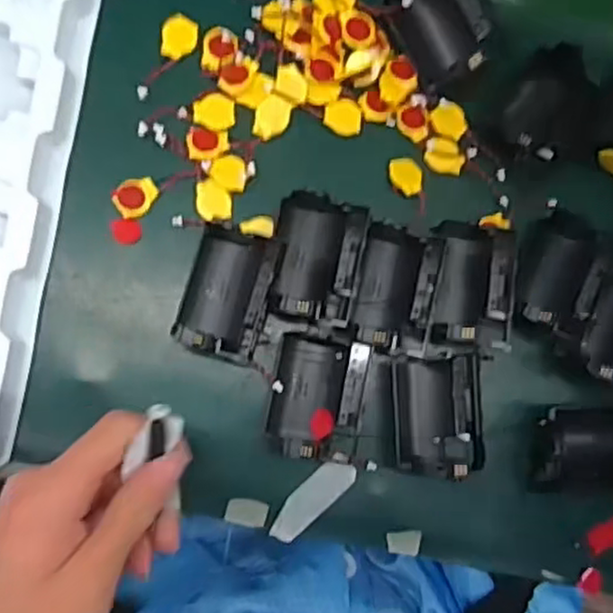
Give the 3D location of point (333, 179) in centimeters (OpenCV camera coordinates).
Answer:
(1.8, -7.5, 42.9)

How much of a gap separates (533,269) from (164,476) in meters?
0.257

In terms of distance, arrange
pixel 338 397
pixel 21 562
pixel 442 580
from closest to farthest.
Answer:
1. pixel 21 562
2. pixel 338 397
3. pixel 442 580

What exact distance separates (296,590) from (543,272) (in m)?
0.270

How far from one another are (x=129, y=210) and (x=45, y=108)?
0.068m

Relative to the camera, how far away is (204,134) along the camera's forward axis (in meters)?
0.425

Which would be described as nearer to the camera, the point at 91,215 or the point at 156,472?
the point at 156,472

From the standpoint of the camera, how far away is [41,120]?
400 millimetres

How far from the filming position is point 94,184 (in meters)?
0.417

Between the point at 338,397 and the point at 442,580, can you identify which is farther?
the point at 442,580

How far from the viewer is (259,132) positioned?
42.9 centimetres

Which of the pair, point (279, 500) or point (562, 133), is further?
point (562, 133)

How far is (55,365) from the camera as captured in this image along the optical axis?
16.05 inches

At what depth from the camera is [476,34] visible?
43.1 cm

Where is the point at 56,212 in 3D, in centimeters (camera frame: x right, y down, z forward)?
(-14.2, -5.2, 41.5)

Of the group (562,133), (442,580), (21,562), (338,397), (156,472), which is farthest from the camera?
(442,580)

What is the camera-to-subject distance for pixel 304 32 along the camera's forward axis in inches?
17.02

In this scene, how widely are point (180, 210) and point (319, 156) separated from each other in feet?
0.294

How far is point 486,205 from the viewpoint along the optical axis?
17.20 inches

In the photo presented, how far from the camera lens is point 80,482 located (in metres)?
0.300

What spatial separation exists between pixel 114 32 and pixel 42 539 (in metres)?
0.290

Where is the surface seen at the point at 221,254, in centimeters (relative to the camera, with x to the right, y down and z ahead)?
(-4.8, -2.9, 41.4)

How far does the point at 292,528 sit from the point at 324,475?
3.7cm
